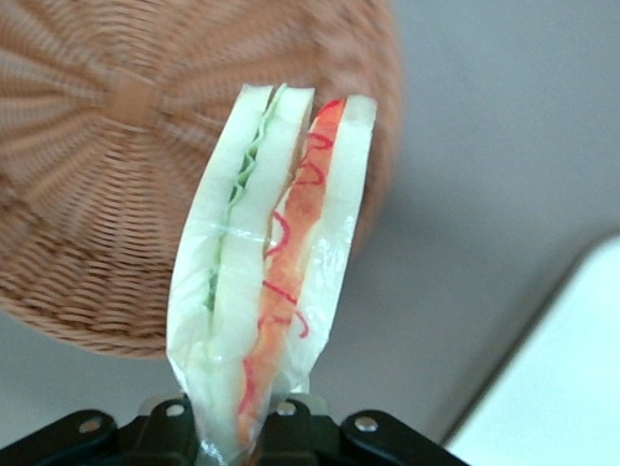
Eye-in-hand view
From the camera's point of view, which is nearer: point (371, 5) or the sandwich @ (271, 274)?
I'd say the sandwich @ (271, 274).

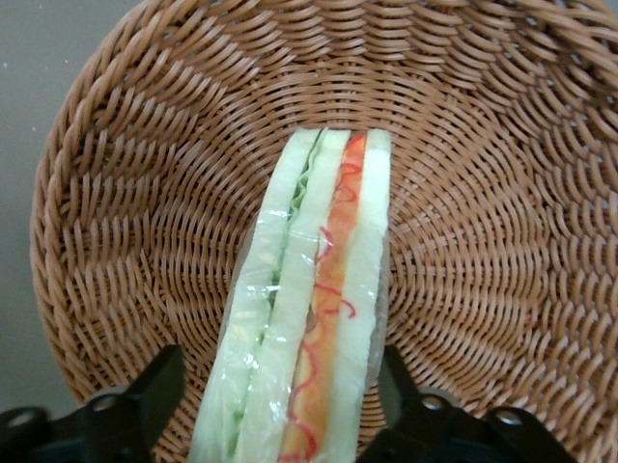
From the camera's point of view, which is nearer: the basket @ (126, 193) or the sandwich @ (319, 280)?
I'd say the sandwich.

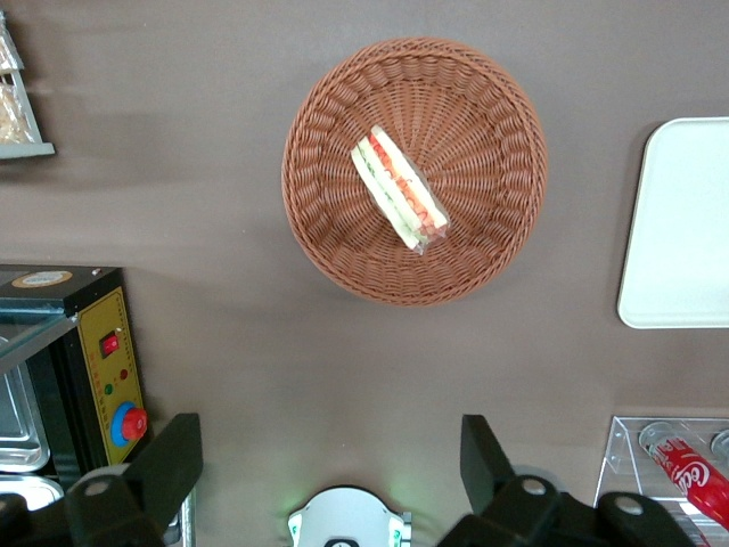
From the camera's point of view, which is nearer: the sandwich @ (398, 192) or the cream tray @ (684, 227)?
I'd say the sandwich.

